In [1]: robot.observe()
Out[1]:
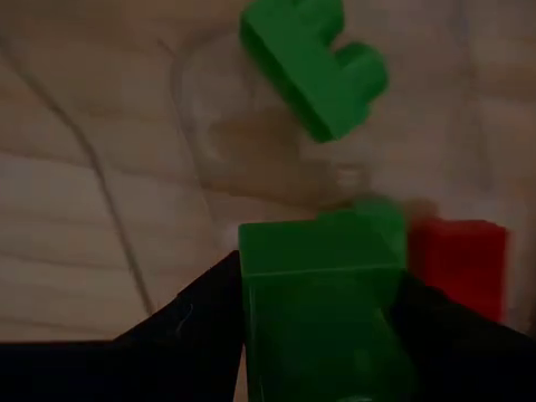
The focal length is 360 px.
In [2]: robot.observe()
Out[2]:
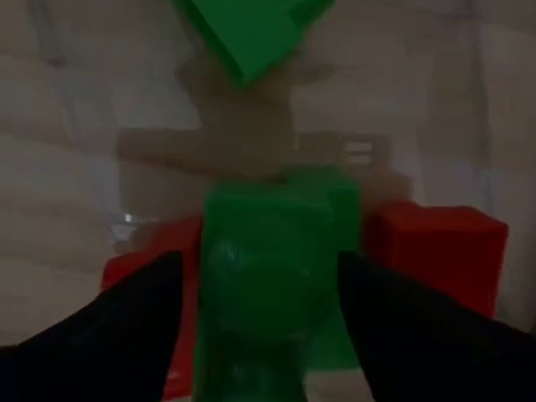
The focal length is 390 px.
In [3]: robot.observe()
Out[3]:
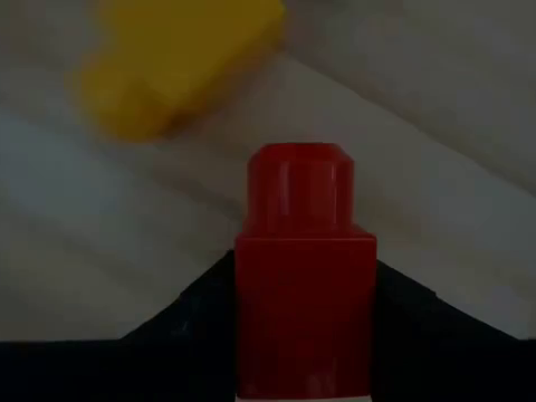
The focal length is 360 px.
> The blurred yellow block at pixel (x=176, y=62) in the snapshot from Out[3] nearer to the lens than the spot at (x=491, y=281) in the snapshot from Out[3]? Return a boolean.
True
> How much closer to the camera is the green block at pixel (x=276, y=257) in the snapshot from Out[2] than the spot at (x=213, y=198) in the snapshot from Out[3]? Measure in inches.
1.0 inches.
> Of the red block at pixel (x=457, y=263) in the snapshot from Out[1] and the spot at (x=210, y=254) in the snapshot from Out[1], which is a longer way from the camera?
The spot at (x=210, y=254) in the snapshot from Out[1].
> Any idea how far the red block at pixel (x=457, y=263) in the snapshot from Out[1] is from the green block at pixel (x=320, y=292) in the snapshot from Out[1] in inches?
4.2 inches.
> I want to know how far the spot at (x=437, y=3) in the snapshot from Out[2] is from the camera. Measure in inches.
5.5 inches.
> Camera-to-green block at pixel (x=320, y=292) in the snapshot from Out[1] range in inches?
3.0 inches.
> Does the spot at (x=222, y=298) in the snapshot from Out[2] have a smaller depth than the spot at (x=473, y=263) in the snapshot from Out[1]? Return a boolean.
True
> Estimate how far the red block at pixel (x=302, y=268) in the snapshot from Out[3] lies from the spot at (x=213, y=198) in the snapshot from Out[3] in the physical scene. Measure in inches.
2.3 inches.
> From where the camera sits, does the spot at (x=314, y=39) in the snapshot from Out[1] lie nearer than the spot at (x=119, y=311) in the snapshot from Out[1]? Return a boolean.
True
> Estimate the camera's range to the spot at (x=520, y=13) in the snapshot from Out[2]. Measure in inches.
5.6 inches.
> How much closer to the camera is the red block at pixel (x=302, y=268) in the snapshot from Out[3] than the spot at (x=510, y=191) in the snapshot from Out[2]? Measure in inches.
3.2 inches.
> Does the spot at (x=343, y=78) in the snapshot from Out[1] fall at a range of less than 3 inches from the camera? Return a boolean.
False
